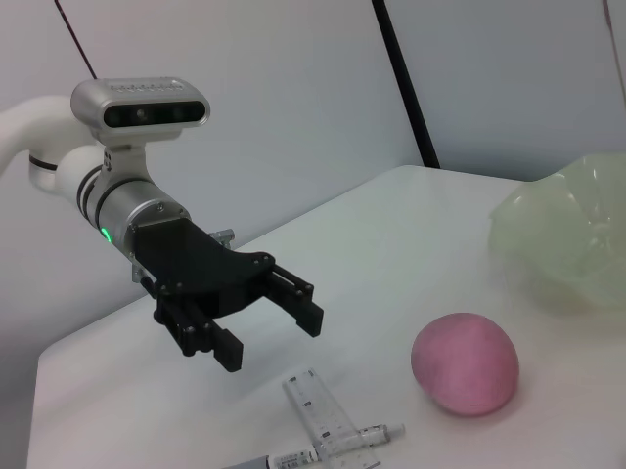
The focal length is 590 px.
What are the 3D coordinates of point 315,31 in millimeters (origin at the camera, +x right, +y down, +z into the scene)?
(-6, -294, 854)

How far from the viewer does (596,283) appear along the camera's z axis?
0.465m

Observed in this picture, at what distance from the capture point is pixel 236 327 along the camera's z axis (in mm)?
631

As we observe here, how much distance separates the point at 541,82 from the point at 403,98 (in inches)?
12.38

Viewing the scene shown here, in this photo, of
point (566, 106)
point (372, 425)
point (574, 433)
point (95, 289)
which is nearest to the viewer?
point (574, 433)

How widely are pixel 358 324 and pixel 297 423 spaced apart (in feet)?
0.413

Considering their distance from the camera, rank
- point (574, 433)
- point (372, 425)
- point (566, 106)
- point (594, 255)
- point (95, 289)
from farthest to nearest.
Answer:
point (95, 289) > point (566, 106) > point (594, 255) > point (372, 425) > point (574, 433)

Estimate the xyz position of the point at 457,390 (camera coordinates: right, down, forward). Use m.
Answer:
(0.085, 0.095, 0.367)

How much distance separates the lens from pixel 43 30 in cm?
72.2

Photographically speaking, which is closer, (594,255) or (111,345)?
(594,255)

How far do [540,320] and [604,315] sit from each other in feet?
0.145

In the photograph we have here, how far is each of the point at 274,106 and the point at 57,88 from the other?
11.18 inches

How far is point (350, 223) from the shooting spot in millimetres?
795

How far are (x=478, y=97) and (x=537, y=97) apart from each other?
10.9 cm

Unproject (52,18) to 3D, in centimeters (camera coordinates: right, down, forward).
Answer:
(-32.3, -26.4, 72.3)

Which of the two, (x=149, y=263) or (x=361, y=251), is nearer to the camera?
(x=149, y=263)

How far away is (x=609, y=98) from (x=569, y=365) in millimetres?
300

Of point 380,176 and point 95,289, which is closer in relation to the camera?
point 95,289

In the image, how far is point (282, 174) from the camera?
88.5 cm

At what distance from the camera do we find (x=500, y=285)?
515 millimetres

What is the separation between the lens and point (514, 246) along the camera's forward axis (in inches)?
19.07

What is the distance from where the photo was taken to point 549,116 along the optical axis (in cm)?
65.6

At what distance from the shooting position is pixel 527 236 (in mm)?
513
